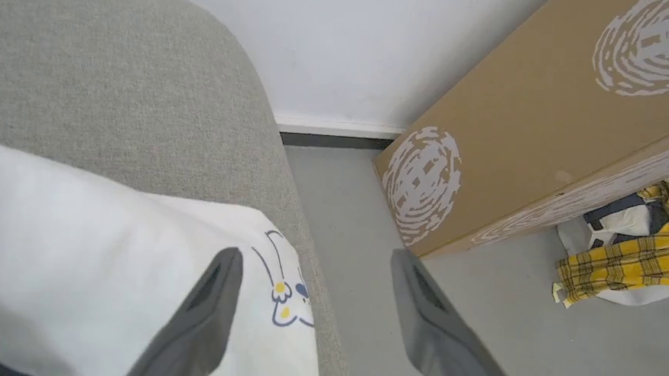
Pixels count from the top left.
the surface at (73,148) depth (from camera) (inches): 7.9
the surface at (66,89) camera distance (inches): 8.6
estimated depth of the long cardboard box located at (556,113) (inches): 21.6
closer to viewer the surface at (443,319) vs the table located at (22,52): surface at (443,319)
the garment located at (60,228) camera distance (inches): 4.4
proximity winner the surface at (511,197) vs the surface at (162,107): surface at (162,107)
